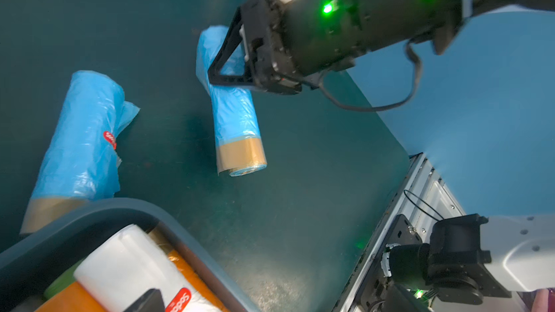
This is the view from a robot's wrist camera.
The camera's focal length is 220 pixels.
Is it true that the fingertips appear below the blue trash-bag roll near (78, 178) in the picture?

Yes.

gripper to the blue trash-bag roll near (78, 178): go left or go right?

Left.

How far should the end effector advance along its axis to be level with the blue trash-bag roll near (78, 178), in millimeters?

Approx. 98mm.

